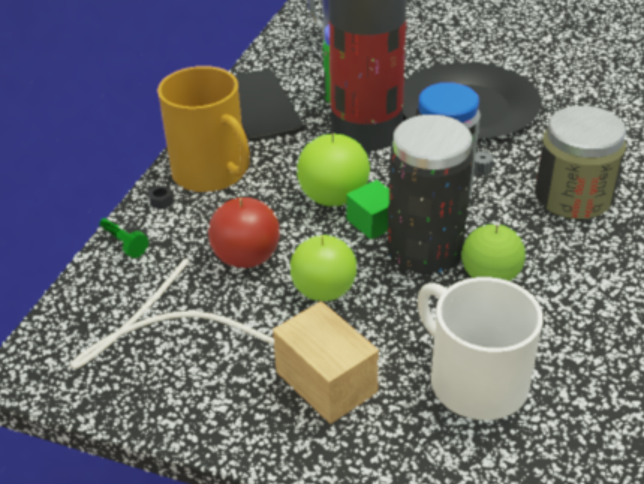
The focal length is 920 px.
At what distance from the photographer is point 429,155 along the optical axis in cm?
85.6

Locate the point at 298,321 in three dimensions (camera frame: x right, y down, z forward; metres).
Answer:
(-0.021, 0.071, 0.825)

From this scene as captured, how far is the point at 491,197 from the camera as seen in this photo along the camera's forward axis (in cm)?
104.6

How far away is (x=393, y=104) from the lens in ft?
3.571

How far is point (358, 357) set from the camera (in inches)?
31.13

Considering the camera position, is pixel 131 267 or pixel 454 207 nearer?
pixel 454 207

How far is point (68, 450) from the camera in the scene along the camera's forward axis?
185.2 centimetres

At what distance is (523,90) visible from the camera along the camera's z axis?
1191 mm

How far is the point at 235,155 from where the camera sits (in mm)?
1058

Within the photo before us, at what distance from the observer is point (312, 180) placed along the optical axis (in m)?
0.999

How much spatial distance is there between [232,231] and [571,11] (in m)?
0.725

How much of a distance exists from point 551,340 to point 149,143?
197.8cm

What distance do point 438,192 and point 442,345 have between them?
0.163 metres

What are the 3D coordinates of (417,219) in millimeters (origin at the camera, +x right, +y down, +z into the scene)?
(92, -22, 900)

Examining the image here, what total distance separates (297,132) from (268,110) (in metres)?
0.056
